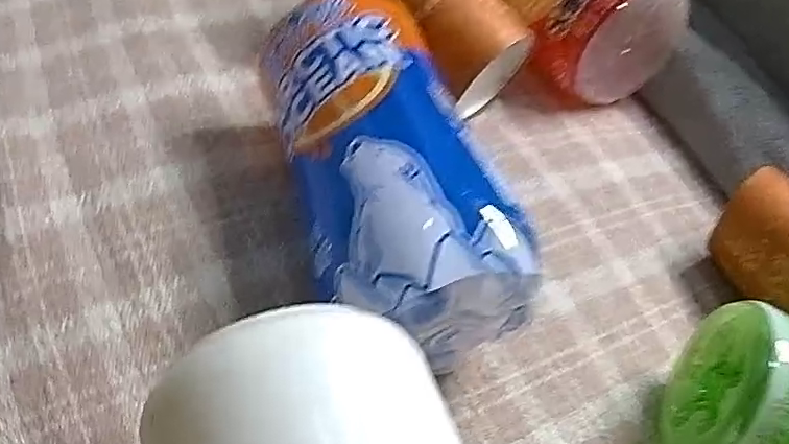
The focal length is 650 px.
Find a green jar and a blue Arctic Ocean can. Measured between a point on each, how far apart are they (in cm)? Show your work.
Green jar: pixel (769, 420), depth ≈ 15.8 cm
Blue Arctic Ocean can: pixel (415, 231), depth ≈ 16.1 cm
Gap in the image plane ≈ 12.1 cm
Depth gap = 16.1 - 15.8 = 0.3 cm
Total distance = √(gap in the image plane² + depth gap²) = √(12.1² + 0.3²) = 12.1 cm
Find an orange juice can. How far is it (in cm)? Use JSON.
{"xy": [606, 14], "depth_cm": 24.5}
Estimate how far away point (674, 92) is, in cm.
29.8
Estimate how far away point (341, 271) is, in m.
0.17
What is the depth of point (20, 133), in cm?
22.9
